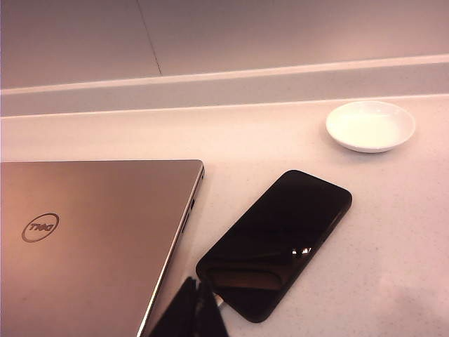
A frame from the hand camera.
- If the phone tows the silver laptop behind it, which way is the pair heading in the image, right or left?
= right
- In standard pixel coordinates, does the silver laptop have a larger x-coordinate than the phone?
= no
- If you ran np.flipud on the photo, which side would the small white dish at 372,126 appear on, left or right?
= right
